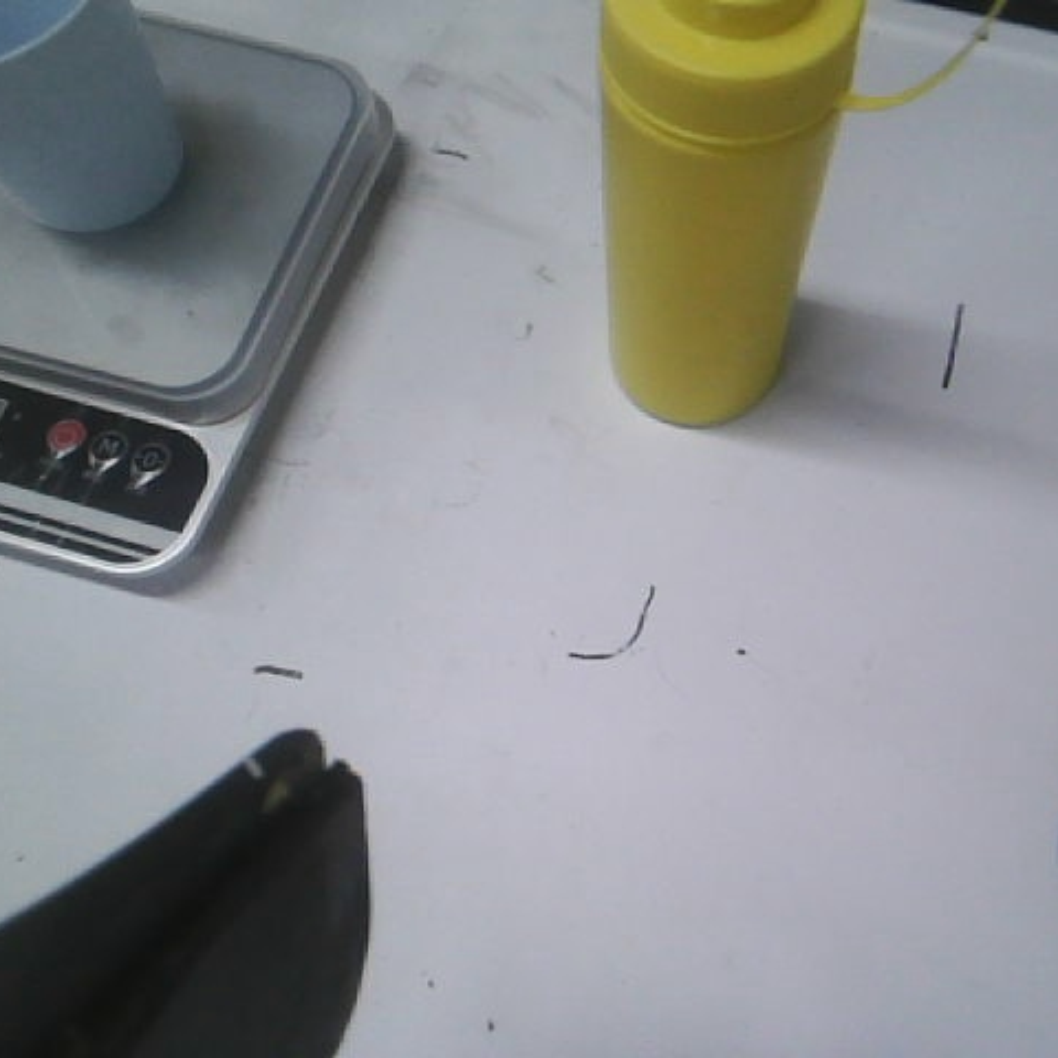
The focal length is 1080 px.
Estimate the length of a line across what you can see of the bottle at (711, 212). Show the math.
Actual span ≈ 5.8 cm
Edge pixels: (605, 212), (814, 212)
Span in the image = 814 - 605 = 209 px
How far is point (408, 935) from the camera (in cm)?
31.7
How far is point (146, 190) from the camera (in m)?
0.35
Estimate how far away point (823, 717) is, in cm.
35.0
